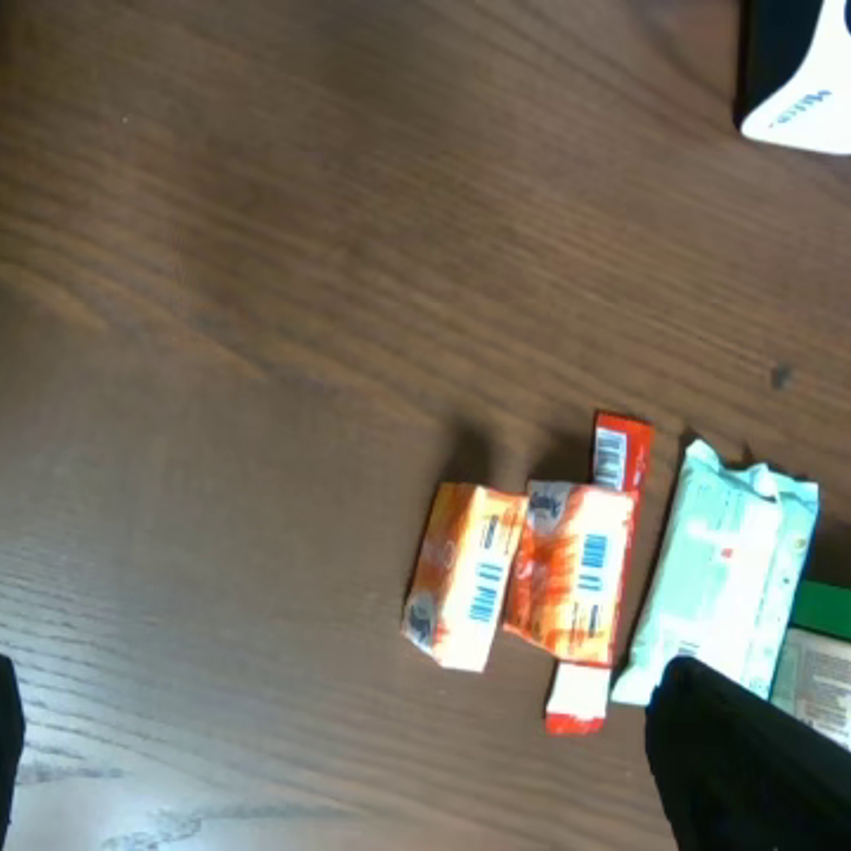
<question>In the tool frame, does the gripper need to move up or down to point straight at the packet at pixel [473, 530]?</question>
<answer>It's down in the gripper's frame.</answer>
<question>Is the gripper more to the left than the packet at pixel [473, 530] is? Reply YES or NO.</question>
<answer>YES</answer>
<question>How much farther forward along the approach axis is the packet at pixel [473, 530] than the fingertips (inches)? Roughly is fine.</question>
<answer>Around 8 in forward.</answer>
